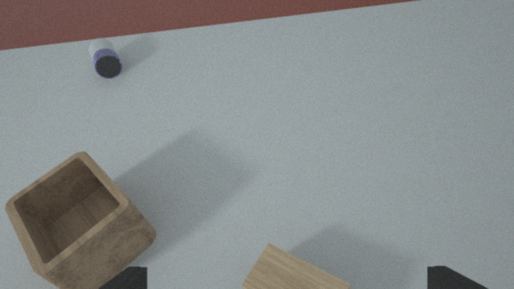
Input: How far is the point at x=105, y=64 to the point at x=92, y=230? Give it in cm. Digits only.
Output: 28.2
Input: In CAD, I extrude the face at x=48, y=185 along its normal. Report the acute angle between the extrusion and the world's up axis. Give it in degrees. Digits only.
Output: 90
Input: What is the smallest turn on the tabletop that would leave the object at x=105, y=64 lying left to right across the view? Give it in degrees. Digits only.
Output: 62
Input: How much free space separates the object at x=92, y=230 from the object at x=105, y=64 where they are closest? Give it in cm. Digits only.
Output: 19.1
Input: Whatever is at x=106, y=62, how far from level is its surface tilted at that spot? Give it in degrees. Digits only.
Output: 90
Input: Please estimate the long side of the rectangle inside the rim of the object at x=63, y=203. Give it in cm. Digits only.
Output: 7.8
